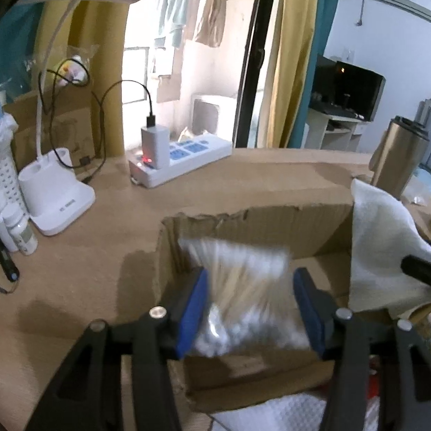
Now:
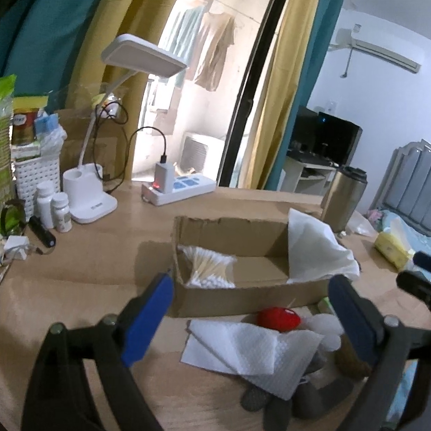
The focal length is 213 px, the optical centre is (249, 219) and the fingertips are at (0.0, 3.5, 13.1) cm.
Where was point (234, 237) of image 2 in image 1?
[273, 232]
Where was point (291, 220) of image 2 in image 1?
[357, 198]
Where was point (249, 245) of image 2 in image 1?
[296, 242]
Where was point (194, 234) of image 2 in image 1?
[203, 235]
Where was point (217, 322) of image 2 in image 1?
[256, 406]
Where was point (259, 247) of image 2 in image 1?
[310, 244]
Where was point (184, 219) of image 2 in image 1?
[181, 221]
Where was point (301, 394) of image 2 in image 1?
out of view
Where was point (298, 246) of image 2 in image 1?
[368, 241]
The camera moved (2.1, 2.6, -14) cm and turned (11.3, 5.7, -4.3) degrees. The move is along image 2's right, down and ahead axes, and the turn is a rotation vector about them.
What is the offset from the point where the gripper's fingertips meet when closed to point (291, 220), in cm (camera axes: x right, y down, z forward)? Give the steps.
Same point in image 1: (357, 198)
Lens distortion: too large to triangulate
Depth by eye ≈ 35.2 cm
Right of the camera ≈ 7.1 cm
Down from the camera ≈ 0.1 cm
From the fingertips = (right, down, depth) − fingertips = (7.1, 0.1, 35.2) − (0.0, 3.5, 13.1) = (7.1, -3.4, 22.1) cm
Between the fingers? no
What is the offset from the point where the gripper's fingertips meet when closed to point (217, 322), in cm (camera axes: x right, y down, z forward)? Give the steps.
Same point in image 1: (256, 406)
Lens distortion: too large to triangulate
Depth by eye ≈ 22.3 cm
Right of the camera ≈ -3.7 cm
Down from the camera ≈ 11.8 cm
From the fingertips = (right, down, depth) − fingertips = (-3.7, 11.8, 22.3) − (0.0, 3.5, 13.1) = (-3.7, 8.3, 9.2) cm
Between the fingers? no
